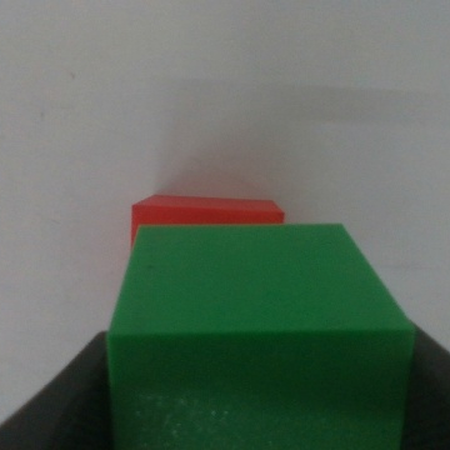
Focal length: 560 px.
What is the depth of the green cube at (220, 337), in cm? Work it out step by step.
Real size ≈ 5.5 cm
Edge pixels: (108, 337), (413, 337)
Apparent size = 413 - 108 = 305 px
Distance = focal length × real size / apparent size = 560 × 5.5 / 305 = 10.1 cm
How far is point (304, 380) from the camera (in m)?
0.100
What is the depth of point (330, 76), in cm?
23.1
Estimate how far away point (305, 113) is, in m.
0.232
